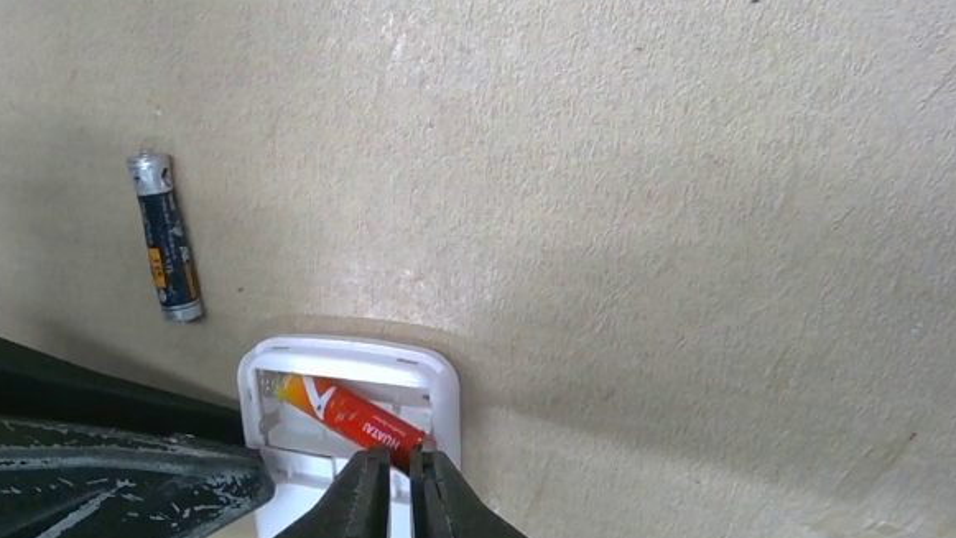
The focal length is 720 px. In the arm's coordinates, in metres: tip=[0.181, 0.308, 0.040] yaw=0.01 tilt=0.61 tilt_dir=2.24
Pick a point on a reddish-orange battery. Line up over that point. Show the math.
Reddish-orange battery: pixel (374, 428)
Where the gripper would land: (433, 424)
Error right in the picture ≈ -0.012 m
Error up in the picture ≈ 0.000 m
Picture right, in the arm's axes = (cos(yaw), sin(yaw)) = (cos(0.01), sin(0.01)) = (1.000, 0.010)
Picture up, in the arm's axes = (-sin(yaw), cos(yaw)) = (-0.010, 1.000)
Move = error right × picture right + error up × picture up = -0.012 × (1.000, 0.010) + 0.000 × (-0.010, 1.000) = (-0.012, 0.000) m
New position = tip + move = (0.181, 0.308) + (-0.012, 0.000) = (0.169, 0.308) m
Length of the move = √((-0.012)² + 0.000²) = 0.012 m
Lined up to begin with (within 0.02 m)? 0.012 < 0.02, so yes
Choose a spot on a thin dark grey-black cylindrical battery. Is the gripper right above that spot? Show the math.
Thin dark grey-black cylindrical battery: pixel (167, 236)
Where the gripper would land: (433, 424)
Error right in the picture ≈ -0.070 m
Error up in the picture ≈ 0.039 m
Picture right, in the arm's axes = (cos(yaw), sin(yaw)) = (cos(0.01), sin(0.01)) = (1.000, 0.010)
Picture up, in the arm's axes = (-sin(yaw), cos(yaw)) = (-0.010, 1.000)
Move = error right × picture right + error up × picture up = -0.070 × (1.000, 0.010) + 0.039 × (-0.010, 1.000) = (-0.070, 0.038) m
New position = tip + move = (0.181, 0.308) + (-0.070, 0.038) = (0.111, 0.346) m
Length of the move = √((-0.070)² + 0.038²) = 0.080 m
Lined up (within 0.02 m)? 0.080 ≥ 0.02, so no
